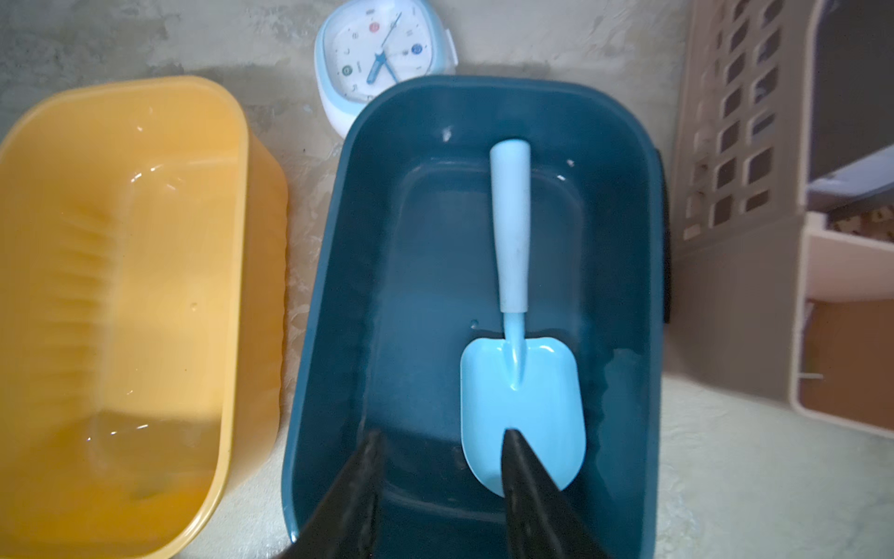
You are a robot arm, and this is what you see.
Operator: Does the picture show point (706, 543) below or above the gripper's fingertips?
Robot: below
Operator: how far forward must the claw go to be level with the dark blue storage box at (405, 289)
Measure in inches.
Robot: 5.1 in
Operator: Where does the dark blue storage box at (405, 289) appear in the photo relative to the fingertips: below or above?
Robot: above
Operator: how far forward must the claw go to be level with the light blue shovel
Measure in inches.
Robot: 3.2 in
